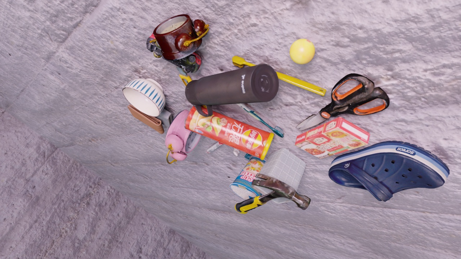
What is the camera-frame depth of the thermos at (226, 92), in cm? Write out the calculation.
Edges: (187, 100), (278, 78)
True span across the line of sight ≈ 19.2 cm
Span in pixels = √((278 − 187)² + (100 − 78)²) = 94 px
Focal length ≈ 330 px
Depth = focal length × true span / span in pixels = 330 × 19.2 / 94 = 67.4 cm
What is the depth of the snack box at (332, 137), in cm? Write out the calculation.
Edges: (298, 147), (360, 128)
True span across the line of sight ≈ 13.6 cm
Span in pixels = √((360 − 298)² + (147 − 128)²) = 65 px
Depth = focal length × true span / span in pixels = 330 × 13.6 / 65 = 69.0 cm
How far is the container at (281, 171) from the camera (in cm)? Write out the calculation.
Edges: (291, 151), (262, 194)
True span across the line of sight ≈ 13.2 cm
Span in pixels = √((291 − 262)² + (194 − 151)²) = 52 px
Depth = focal length × true span / span in pixels = 330 × 13.2 / 52 = 83.8 cm
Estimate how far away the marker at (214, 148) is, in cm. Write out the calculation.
Edges: (206, 152), (220, 143)
True span across the line of sight ≈ 5.0 cm
Span in pixels = √((220 − 206)² + (152 − 143)²) = 17 px
Depth = focal length × true span / span in pixels = 330 × 5.0 / 17 = 97.1 cm
